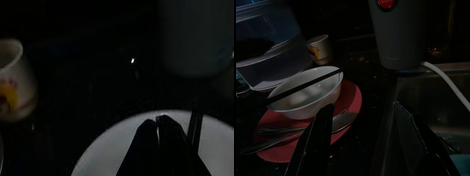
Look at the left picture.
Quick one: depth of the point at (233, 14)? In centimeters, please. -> ~29.2 cm
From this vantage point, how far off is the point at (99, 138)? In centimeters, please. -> ~23.6 cm
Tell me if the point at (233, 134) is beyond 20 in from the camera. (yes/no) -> no
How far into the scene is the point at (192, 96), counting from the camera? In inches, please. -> ~12.9 in
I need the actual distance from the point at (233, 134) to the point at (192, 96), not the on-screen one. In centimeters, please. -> ~12.4 cm
